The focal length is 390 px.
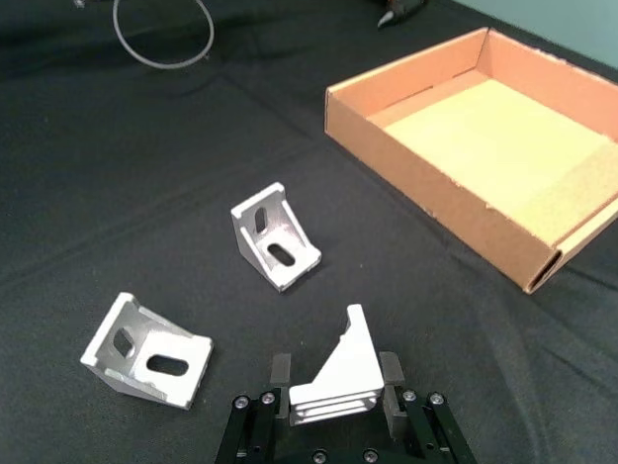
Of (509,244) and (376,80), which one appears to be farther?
(376,80)

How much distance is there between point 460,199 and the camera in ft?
0.796

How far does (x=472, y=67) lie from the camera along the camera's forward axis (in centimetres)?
40.1

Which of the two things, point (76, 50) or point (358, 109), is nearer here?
point (358, 109)

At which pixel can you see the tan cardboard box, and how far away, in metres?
[425, 207], 0.273 metres

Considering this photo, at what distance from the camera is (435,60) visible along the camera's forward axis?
359 mm

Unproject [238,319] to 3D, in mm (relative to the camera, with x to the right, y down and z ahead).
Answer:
(-40, 50, 222)

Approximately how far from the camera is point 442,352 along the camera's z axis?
211 mm

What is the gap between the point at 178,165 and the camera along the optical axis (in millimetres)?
302

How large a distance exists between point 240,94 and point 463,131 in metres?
0.204

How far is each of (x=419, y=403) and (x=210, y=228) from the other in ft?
0.583

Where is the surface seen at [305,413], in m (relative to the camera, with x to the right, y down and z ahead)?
(-0.001, 0.067, 0.144)

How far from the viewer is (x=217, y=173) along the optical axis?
0.297 meters

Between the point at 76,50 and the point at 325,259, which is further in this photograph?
the point at 76,50

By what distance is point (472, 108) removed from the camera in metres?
0.358

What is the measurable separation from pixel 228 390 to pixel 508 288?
0.174m

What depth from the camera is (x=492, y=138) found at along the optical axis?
330 mm

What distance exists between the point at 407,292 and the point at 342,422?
85 millimetres
